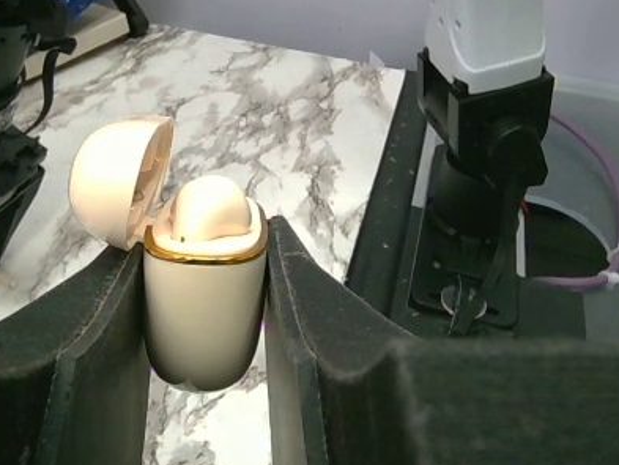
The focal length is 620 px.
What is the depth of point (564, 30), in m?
0.660
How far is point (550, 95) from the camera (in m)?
0.379
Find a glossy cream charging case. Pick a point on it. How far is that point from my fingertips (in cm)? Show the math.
Where the fingertips would meet: at (210, 231), depth ≈ 14.9 cm
Glossy cream charging case: at (203, 240), depth ≈ 10.8 cm
Ahead = object depth − fingertip depth = 10.8 − 14.9 = -4.1 cm
Right of the fingertips ≈ 0.1 cm
Down from the fingertips ≈ -0.4 cm
Straight-line distance = √(ahead² + right² + down²) = √((-4.1)² + 0.1² + (-0.4)²) = 4.1 cm
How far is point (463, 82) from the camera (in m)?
0.376
